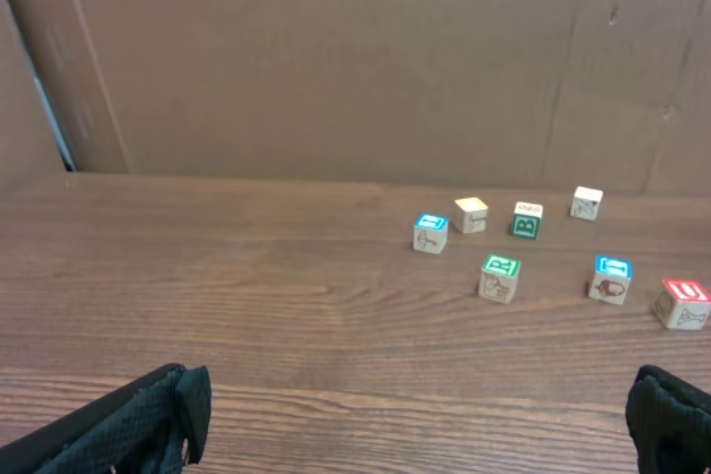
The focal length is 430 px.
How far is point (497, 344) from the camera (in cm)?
34.1
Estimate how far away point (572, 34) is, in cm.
51.4
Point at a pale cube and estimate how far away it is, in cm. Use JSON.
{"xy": [684, 303], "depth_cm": 34.8}
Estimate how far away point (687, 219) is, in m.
0.537
